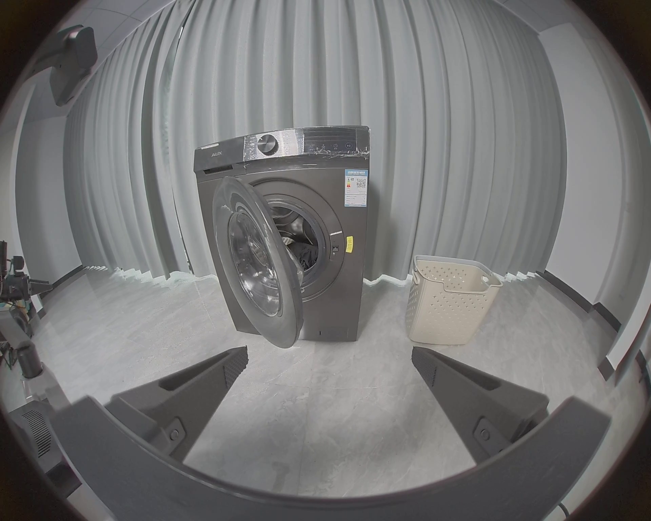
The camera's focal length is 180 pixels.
> How far is the point at x=376, y=199 from me, looking through this camera?
103.4 centimeters
> For this image, is the point at x=306, y=418 less than 31 centimeters away from the camera? Reply YES or NO.
NO
> The point at x=280, y=399 from the point at x=374, y=260, distance?
98.7 centimeters
> Distance, the point at x=376, y=199 to the point at x=216, y=288?
129.0 centimeters
